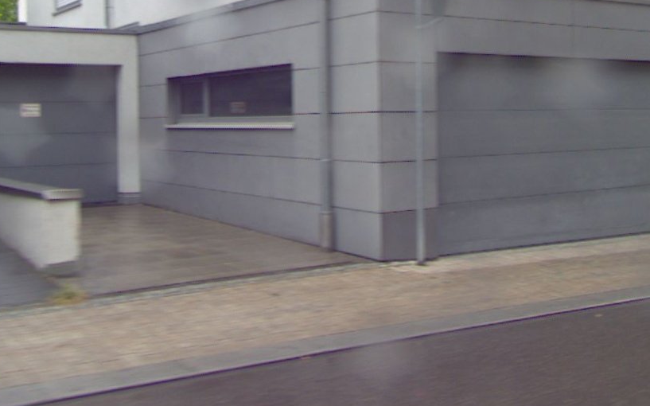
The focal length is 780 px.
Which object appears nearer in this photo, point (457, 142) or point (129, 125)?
point (457, 142)

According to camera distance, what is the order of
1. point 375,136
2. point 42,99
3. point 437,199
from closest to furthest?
point 375,136 → point 437,199 → point 42,99

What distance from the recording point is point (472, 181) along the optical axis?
9350 millimetres

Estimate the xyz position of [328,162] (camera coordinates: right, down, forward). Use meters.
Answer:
(0.02, -0.44, 8.80)

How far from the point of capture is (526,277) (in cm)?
791

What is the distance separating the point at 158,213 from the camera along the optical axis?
11003 mm

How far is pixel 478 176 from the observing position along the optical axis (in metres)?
9.46

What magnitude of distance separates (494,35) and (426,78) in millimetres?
1204

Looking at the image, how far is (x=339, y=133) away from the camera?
8637 mm

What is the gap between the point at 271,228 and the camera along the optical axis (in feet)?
32.2

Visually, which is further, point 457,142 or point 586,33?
point 586,33

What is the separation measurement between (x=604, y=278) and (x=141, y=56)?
7.74 meters

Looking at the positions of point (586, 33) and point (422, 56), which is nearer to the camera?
point (422, 56)

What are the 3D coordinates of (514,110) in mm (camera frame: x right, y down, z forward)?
(2249, -1085, 9742)

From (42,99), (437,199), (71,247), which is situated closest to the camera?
(71,247)

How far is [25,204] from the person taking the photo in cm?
736

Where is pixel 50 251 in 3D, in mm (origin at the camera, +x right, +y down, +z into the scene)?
(-2581, 452, 7187)

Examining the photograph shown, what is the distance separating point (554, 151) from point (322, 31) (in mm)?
3508

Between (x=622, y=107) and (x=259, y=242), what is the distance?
534cm

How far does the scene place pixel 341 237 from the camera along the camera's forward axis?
8.72 meters

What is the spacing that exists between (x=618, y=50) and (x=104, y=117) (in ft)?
25.8

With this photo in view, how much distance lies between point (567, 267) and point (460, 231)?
125cm

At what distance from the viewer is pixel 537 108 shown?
395 inches
